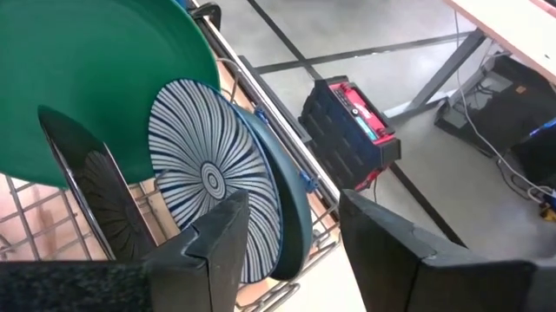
My fingers vs the striped plate at (207, 155): how far apart, left to right? Reply in plain English.

Roughly 3.2 inches to the left for the striped plate at (207, 155).

From fingertips to the green plate at (93, 52), what's the distance? Tell me briefly.

My estimate: 10.8 inches.

Does the TCP fall short of the striped plate at (207, 155) after 9 inches along its heading? Write 1 for yes and 0 for no.

0

